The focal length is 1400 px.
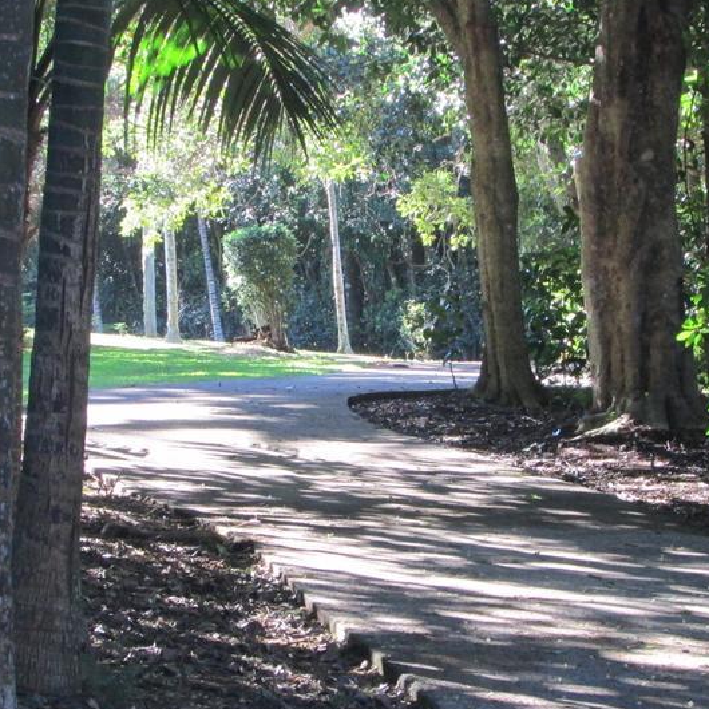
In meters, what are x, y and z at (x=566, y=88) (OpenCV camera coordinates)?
(3.02, -3.79, 19.97)

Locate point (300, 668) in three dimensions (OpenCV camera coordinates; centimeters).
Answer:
(-25, 143, 634)

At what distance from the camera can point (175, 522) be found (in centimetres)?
979

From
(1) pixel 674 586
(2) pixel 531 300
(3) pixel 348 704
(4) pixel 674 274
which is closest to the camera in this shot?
(3) pixel 348 704

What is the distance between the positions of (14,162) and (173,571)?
16.0ft

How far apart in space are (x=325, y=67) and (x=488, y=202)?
866 cm

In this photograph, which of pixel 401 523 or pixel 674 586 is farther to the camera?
pixel 401 523

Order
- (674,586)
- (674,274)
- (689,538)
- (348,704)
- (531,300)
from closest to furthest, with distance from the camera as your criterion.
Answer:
(348,704)
(674,586)
(689,538)
(674,274)
(531,300)

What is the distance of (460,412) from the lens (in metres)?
17.3

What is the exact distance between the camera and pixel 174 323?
39.4 metres

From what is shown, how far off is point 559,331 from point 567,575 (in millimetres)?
9908

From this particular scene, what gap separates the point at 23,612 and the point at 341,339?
32.5m

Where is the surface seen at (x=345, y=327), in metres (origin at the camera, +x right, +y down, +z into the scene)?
(-0.23, -0.74, 37.55)

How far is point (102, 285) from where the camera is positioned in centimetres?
5383

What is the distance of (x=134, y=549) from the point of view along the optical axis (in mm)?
8691

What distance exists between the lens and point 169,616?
712 cm

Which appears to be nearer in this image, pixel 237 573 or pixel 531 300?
pixel 237 573

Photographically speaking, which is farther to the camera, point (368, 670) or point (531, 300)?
point (531, 300)

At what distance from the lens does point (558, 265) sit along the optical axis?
17.6m

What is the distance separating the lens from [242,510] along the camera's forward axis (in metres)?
10.1

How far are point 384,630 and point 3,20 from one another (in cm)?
389

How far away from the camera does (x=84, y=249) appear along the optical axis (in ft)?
16.4

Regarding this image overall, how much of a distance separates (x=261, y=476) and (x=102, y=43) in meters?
7.17
